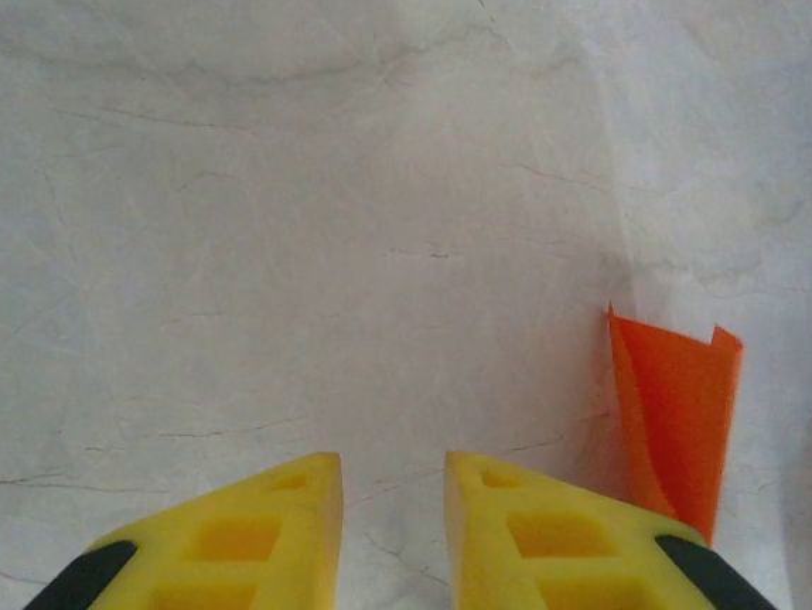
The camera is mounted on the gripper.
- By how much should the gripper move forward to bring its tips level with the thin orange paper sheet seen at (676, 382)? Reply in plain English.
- Around 12.3 cm to go.
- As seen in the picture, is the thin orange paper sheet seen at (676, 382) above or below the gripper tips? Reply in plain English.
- In the picture, the thin orange paper sheet seen at (676, 382) is above the gripper tips.
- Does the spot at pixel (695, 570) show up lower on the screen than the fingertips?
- Yes.
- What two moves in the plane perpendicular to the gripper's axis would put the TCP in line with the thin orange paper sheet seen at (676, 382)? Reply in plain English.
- Move the gripper 12.3 cm right and 7.4 cm down.
